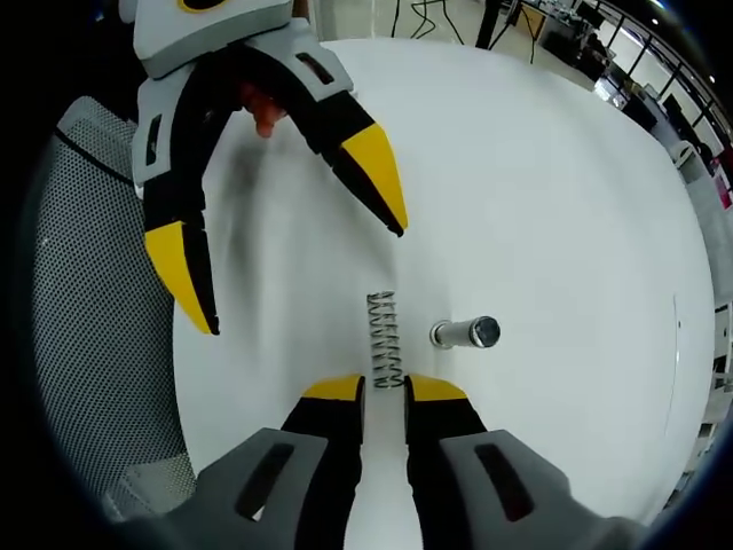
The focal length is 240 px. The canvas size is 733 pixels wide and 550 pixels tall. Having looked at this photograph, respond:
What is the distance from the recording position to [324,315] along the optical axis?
134 millimetres

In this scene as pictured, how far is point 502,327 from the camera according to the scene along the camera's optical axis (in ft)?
0.432

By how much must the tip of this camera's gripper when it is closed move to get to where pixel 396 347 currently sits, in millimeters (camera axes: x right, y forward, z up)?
(8, 2, 21)

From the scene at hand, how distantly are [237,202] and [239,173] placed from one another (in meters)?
0.031

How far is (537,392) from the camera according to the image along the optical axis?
0.118 m

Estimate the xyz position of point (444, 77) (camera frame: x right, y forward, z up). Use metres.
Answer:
(0.082, 0.210, 0.231)

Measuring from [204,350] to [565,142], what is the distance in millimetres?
394

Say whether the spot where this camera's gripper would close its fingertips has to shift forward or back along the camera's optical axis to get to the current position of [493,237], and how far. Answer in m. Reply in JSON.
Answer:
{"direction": "forward", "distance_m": 0.023}

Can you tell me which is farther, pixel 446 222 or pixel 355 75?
pixel 355 75

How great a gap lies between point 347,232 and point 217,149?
170 mm

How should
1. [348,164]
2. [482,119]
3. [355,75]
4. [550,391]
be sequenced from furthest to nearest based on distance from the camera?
[355,75]
[482,119]
[550,391]
[348,164]

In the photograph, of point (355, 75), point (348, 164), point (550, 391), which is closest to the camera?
point (348, 164)

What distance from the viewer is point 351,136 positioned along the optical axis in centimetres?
8.5

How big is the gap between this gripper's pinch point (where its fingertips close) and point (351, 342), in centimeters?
3.0

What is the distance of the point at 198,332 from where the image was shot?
13.0cm

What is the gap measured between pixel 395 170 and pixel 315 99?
0.152 ft

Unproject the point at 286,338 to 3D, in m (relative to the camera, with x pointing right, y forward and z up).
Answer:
(-0.051, 0.130, -0.038)

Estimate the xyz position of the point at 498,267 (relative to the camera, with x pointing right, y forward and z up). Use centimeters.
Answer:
(7.9, 14.2, 0.3)

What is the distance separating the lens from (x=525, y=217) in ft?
0.505

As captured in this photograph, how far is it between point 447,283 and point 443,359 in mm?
44

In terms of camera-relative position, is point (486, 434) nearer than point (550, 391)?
Yes

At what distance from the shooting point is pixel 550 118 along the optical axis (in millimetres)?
199

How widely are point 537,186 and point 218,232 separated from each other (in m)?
0.257

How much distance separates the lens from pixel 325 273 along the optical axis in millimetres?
142

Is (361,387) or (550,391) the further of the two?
(550,391)

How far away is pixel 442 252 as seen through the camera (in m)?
0.145

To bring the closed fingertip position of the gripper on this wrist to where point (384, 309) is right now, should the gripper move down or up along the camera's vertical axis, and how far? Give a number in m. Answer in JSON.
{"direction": "up", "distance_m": 0.041}
